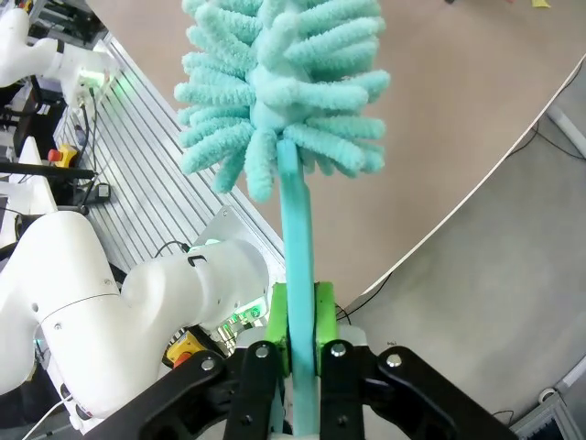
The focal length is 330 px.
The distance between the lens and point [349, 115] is 0.112 meters.
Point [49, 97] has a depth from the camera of 1.708 meters.
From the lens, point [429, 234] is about 0.365 meters away.
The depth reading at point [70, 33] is 1.674 meters.
